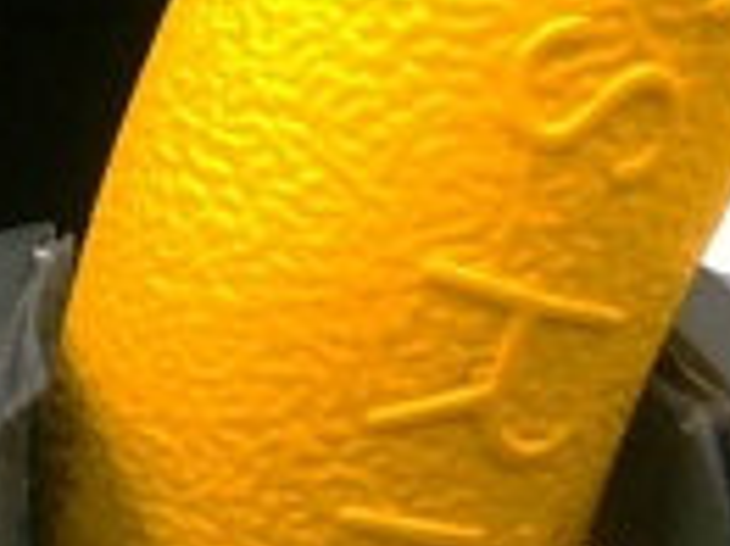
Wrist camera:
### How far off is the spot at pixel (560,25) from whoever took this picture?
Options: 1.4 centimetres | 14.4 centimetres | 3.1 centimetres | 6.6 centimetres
6.6 centimetres

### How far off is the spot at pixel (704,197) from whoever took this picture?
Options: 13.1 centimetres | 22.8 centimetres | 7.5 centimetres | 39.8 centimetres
7.5 centimetres

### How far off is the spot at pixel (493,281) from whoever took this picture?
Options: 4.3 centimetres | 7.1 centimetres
7.1 centimetres

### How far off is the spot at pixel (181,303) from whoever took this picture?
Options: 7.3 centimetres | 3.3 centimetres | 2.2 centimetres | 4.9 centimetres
7.3 centimetres

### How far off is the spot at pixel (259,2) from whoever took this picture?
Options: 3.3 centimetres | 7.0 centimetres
7.0 centimetres

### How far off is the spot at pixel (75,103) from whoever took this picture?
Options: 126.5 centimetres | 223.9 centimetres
126.5 centimetres

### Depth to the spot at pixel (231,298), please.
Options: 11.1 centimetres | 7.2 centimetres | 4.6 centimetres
7.2 centimetres

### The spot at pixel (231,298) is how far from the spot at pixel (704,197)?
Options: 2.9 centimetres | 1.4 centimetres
2.9 centimetres

